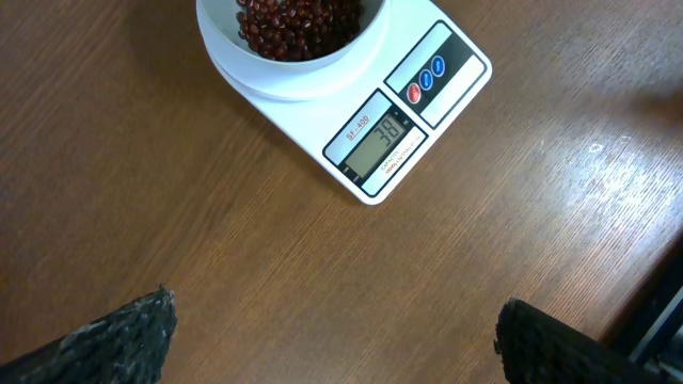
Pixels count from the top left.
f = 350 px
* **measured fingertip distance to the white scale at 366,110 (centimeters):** 20
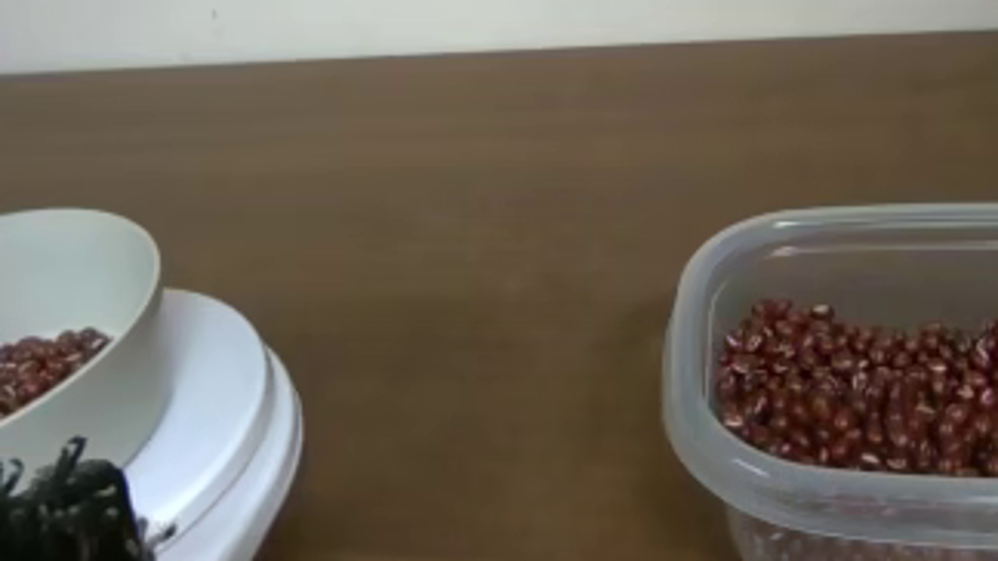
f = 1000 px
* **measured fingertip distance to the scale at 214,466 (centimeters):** 24
